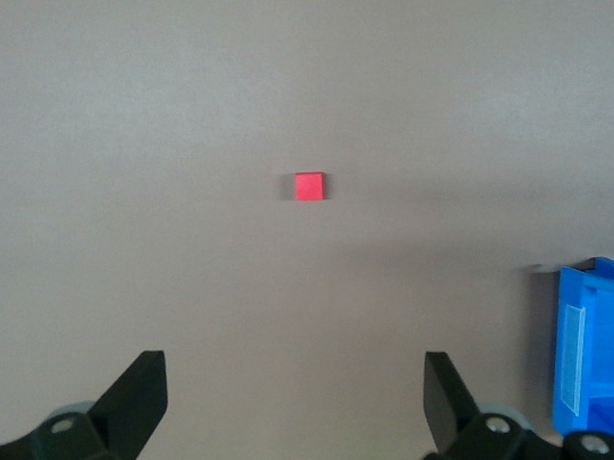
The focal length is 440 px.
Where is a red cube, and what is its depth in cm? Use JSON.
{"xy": [309, 181], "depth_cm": 57.7}
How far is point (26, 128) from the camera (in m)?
0.585
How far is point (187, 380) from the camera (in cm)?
65.2
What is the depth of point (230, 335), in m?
0.641
